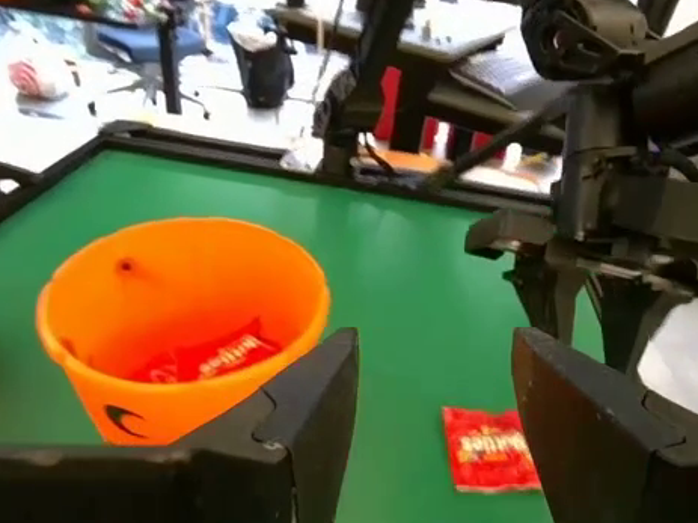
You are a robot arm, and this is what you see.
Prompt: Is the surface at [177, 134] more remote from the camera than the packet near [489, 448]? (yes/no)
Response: Yes

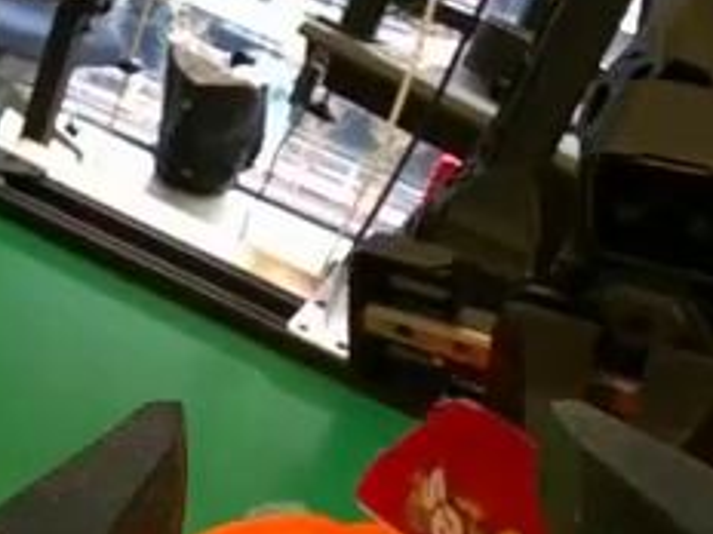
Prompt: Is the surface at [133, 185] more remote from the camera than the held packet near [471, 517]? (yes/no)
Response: Yes

